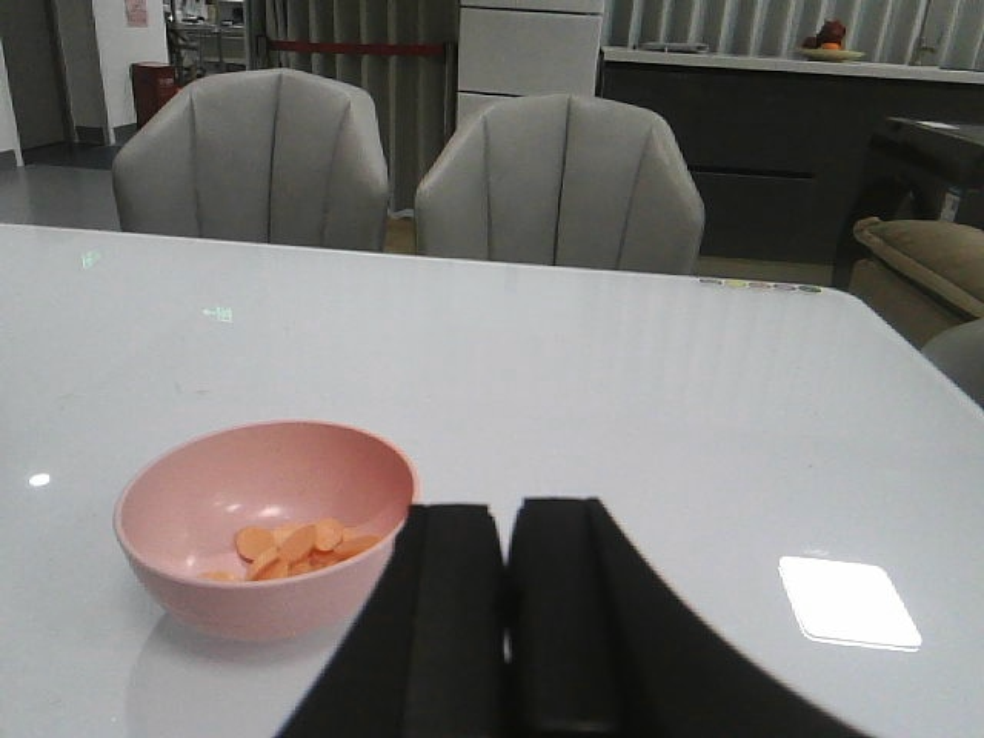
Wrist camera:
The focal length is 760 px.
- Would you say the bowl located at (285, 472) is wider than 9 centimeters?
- Yes
